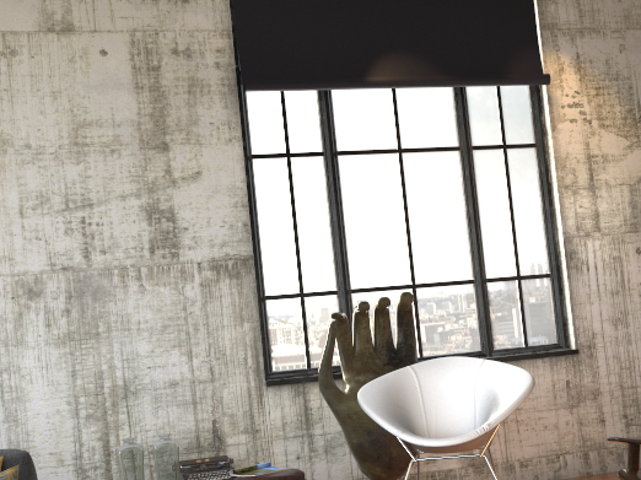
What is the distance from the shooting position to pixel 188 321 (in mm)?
7548

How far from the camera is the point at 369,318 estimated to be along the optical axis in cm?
750

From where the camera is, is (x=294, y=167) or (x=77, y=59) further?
(x=294, y=167)

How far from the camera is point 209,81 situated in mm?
7828

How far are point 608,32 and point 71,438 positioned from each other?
5.29 m

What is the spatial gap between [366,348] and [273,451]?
1.00 meters

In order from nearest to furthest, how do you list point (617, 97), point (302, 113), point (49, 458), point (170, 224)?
point (49, 458), point (170, 224), point (302, 113), point (617, 97)

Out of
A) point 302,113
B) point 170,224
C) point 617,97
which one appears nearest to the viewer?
point 170,224

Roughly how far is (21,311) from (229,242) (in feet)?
4.96

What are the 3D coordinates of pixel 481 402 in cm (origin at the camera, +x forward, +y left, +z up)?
(667, -99, -100)

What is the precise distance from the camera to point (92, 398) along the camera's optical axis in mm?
7274

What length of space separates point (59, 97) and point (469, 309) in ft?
11.2

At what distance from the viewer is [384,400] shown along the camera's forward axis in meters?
6.59

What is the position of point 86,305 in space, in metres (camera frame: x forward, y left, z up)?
(7.34, 1.59, -0.44)

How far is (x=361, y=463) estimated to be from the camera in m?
7.35

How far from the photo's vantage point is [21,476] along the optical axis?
4.73 metres

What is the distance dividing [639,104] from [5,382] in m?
5.40

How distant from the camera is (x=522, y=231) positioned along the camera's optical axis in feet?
28.2

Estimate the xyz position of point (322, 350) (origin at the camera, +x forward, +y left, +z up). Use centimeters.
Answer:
(794, -1, -81)

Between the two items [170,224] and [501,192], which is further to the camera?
[501,192]

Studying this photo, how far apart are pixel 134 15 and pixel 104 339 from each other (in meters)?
2.29

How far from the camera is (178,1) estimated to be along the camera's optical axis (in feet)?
25.7

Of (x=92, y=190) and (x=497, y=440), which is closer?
(x=92, y=190)
